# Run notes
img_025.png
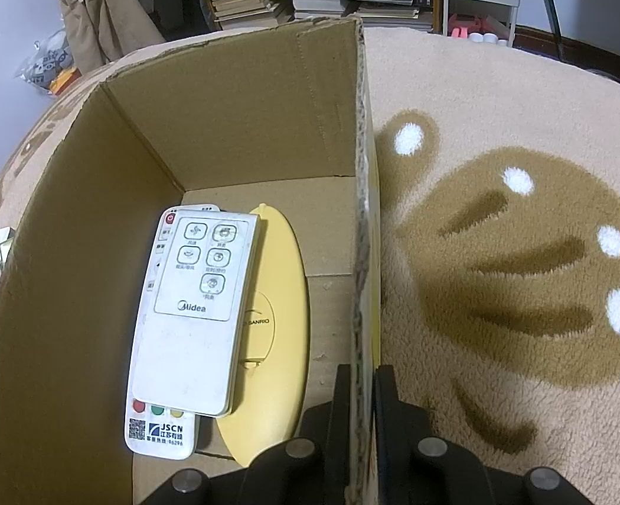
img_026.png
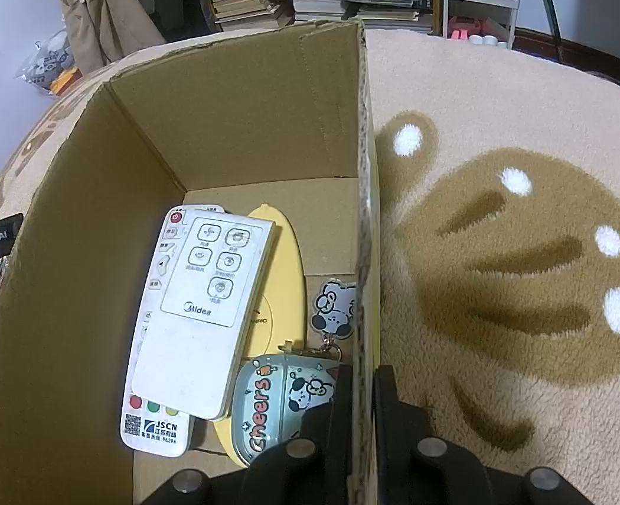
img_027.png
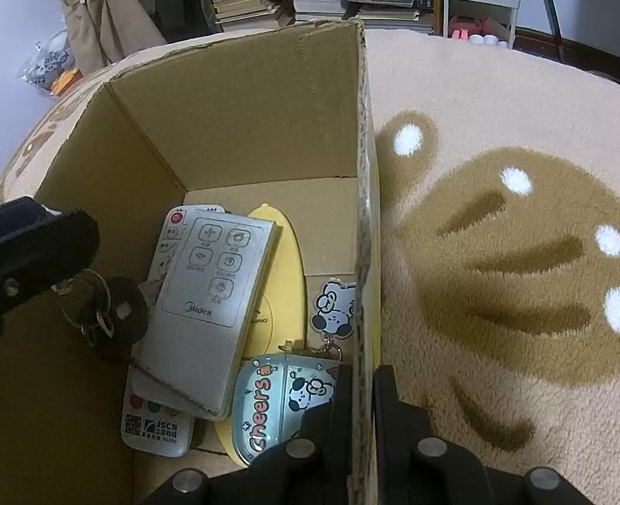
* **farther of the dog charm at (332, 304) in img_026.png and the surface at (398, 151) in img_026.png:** The surface at (398, 151) in img_026.png.
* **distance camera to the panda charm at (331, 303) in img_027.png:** 0.190 m.
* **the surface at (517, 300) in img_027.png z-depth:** 0.168 m.
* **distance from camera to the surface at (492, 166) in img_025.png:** 0.212 m.
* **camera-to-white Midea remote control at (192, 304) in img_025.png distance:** 0.174 m.
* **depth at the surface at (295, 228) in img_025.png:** 0.214 m.
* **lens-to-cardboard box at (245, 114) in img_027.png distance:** 0.188 m.
